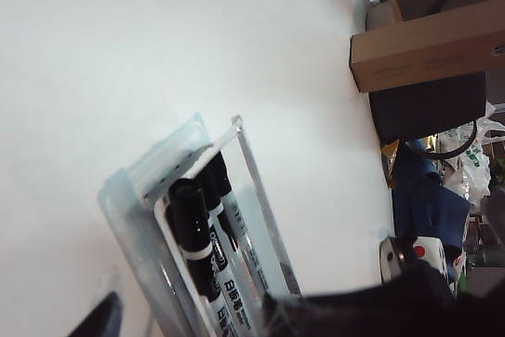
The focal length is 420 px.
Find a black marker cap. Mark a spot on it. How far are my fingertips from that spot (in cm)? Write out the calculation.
Where the fingertips would meet: pixel (188, 310), depth: about 9.5 cm
Black marker cap: pixel (190, 214), depth: about 18.6 cm
Ahead = object depth - fingertip depth = 18.6 - 9.5 = 9.1 cm
Right of the fingertips: about -0.8 cm
Down from the fingertips: about -0.5 cm
Total distance = sqrt(ahead^2 + right^2 + down^2) = sqrt(9.1^2 + (-0.8)^2 + (-0.5)^2) = 9.1 cm
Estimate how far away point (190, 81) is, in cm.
27.4
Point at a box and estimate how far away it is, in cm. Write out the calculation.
Location: (473, 37)
Edges: (431, 14), (444, 78)
Size in the image = sqrt((444 - 431)^2 + (78 - 14)^2) = 65 px
Real size: about 9.0 cm
Depth = focal length * real size / size in the image = 420 * 9.0 / 65 = 58.2 cm
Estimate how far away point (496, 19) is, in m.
0.543
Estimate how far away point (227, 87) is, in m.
0.313
